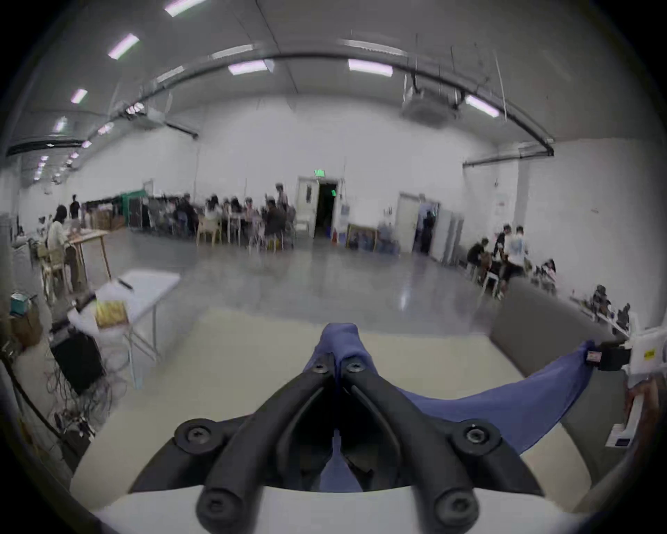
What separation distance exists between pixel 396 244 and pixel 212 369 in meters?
6.02

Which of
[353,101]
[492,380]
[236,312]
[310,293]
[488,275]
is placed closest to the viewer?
[492,380]

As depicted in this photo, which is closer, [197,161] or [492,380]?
[492,380]

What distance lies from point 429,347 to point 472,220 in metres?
7.63

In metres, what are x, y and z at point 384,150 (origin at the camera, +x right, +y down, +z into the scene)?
(1.747, -4.045, 5.887)

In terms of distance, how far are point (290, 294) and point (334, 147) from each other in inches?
217.44

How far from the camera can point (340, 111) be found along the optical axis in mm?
5459

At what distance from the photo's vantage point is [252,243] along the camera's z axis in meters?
4.71

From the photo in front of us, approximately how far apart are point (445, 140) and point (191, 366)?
338.57 inches

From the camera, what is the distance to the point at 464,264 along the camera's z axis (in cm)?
604.8

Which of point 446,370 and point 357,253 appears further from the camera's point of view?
point 357,253

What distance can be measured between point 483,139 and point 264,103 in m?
8.68

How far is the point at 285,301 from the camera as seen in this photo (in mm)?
2466

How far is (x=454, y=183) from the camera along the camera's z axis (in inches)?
239.62

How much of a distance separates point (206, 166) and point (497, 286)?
1020.1cm

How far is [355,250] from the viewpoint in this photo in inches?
237.74

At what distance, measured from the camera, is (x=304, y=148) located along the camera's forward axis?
5.94m

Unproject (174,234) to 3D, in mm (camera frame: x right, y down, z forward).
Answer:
(-4869, -1027, 4707)

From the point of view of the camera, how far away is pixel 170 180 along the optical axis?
20.146 ft

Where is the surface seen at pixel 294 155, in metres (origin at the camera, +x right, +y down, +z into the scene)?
(-1.341, -3.853, 6.018)

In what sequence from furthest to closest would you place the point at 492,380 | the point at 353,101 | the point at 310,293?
the point at 353,101
the point at 310,293
the point at 492,380

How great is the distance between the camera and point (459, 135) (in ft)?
17.93
